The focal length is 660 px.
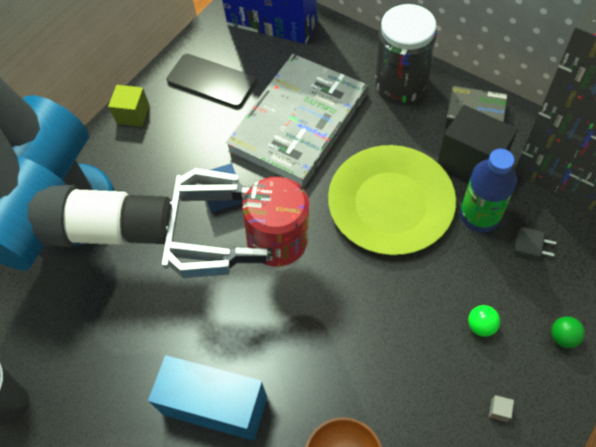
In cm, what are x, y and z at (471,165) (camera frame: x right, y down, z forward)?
(24.8, -8.4, 94.8)

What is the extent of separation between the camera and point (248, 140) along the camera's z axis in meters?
1.020

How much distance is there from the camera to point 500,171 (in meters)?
0.835

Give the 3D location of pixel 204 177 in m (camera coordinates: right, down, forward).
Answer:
(-0.117, -0.058, 0.831)

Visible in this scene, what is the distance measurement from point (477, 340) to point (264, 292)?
294 mm

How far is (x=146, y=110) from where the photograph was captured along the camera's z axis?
3.553 feet

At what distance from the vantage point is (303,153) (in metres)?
1.003

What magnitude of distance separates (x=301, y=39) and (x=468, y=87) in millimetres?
291

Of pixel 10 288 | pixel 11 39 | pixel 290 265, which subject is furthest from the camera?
pixel 11 39

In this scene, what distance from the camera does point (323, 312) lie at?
35.67 inches

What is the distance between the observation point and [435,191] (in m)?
0.975

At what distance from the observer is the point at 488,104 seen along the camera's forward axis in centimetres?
102.5

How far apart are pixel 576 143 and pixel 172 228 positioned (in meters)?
0.534

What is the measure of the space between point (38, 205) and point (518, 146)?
2.270 feet

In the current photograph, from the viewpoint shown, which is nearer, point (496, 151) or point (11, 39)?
point (496, 151)

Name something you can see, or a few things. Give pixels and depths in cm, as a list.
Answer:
- jar (405, 52): 96.6 cm
- phone (212, 80): 110.2 cm
- ball (568, 332): 83.5 cm

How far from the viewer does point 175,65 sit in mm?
1121
